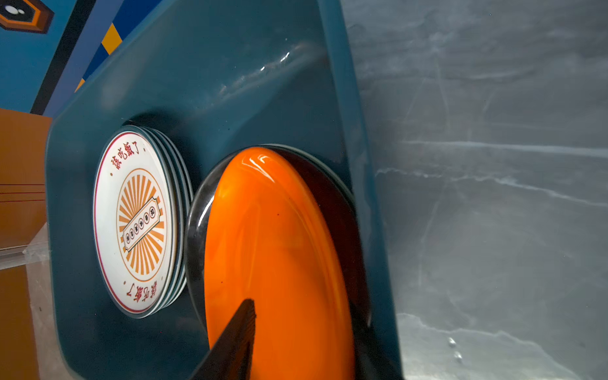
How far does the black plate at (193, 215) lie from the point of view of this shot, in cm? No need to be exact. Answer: Roughly 18 centimetres.
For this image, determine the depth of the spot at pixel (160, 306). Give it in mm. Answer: Estimated at 200 millimetres.
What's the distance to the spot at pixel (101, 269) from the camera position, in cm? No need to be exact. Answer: 26 centimetres.
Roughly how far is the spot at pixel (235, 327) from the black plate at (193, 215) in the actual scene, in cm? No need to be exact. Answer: It's about 12 centimetres.
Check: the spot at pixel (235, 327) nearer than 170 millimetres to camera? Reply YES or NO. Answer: YES.
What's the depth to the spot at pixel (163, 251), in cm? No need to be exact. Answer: Close to 21 centimetres.
